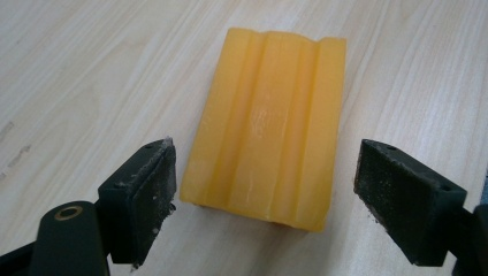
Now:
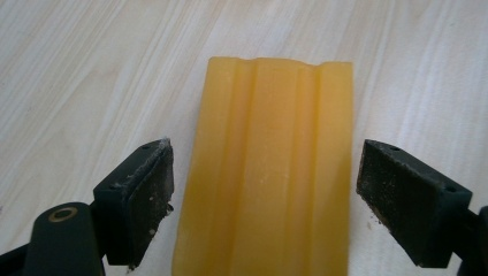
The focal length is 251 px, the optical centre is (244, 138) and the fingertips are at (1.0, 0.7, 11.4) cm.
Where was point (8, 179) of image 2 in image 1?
[38, 123]
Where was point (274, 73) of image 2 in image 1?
[281, 43]
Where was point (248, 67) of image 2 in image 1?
[259, 39]
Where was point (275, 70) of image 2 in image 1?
[282, 42]
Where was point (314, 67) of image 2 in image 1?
[315, 42]
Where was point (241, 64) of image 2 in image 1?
[254, 36]
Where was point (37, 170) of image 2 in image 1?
[65, 117]
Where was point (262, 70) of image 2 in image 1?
[271, 41]
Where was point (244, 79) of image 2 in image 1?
[255, 49]
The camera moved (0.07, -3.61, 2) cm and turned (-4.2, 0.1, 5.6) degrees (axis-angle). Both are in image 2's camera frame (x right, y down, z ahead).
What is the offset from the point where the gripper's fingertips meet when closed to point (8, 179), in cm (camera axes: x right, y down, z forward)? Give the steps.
Match in image 1: (38, 123)
Lens distortion: small
Without the rotation = (38, 123) rotated by (4.2, -0.1, -5.6) degrees = (35, 125)
Parallax in y = 125 - 179 = -54 px
Pixels from centre = 125 - 138 = -13 px
Depth = (focal length * move down - pixels from centre * move ahead) / parallax = (251 * (-3.61) - (-13) * 2) / (-54) = (-906.11 - (-26)) / (-54) = -880.11 / (-54) = 16.3 cm
Right of the camera ≈ -15.5 cm
Down from the camera ≈ 2.7 cm
Offset = (right, down, depth) - fingertips = (-15.5, 2.7, 16.3) - (1.0, 0.7, 11.4) = (-16.5, 2.0, 4.9) cm
Would the fingertips close on that exact spot? no
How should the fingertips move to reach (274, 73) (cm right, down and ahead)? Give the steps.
Match in image 1: (281, 43)
Lens distortion: small
Without the rotation = (281, 43) rotated by (4.2, -0.1, -5.6) degrees = (271, 18)
Parallax in y = 18 - 73 = -55 px
Pixels from centre = 18 - 138 = -120 px
Depth = (focal length * move down - pixels from centre * move ahead) / parallax = (251 * (-3.61) - (-120) * 2) / (-55) = (-906.11 - (-240)) / (-55) = -666.11 / (-55) = 12.1 cm
Right of the camera = (x - centre x) * depth / focal length = (274 - 244) * 12.1 / 251 = 1.4 cm
Down from the camera = (y - centre y) * depth / focal length = (73 - 138) * 12.1 / 251 = -3.1 cm
Offset = (right, down, depth) - fingertips = (1.4, -3.1, 12.1) - (1.0, 0.7, 11.4) = (0.4, -3.8, 0.7) cm
Would the fingertips close on that exact spot? no
